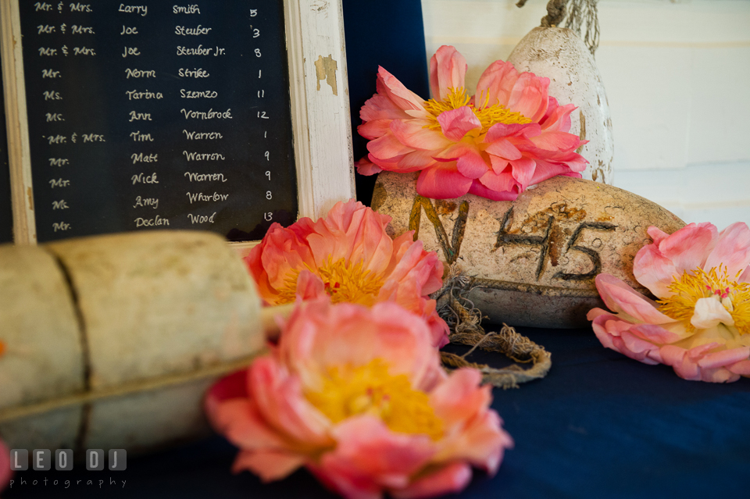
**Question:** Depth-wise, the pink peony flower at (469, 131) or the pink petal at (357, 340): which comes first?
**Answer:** pink petal

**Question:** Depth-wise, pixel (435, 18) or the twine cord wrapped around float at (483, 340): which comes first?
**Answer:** twine cord wrapped around float at (483, 340)

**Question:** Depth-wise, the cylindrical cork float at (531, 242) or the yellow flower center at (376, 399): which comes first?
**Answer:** yellow flower center

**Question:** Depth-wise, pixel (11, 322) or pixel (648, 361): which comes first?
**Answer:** pixel (11, 322)

